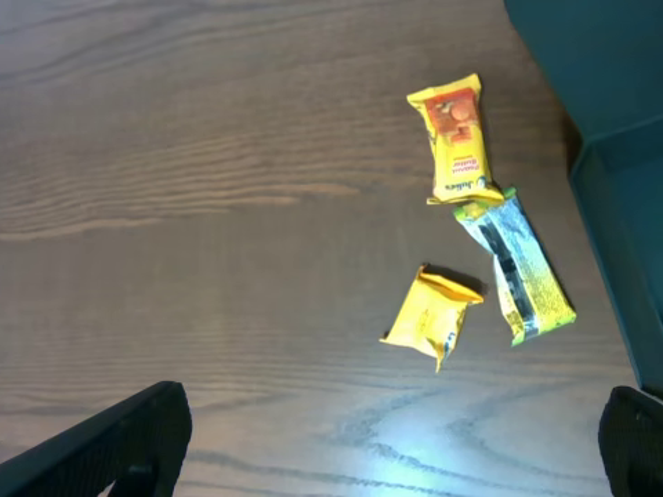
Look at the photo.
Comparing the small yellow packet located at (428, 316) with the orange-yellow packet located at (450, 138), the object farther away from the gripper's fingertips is the orange-yellow packet.
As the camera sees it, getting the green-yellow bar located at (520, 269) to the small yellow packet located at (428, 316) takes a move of 0.071 m left, 0.038 m down and 0.010 m forward.
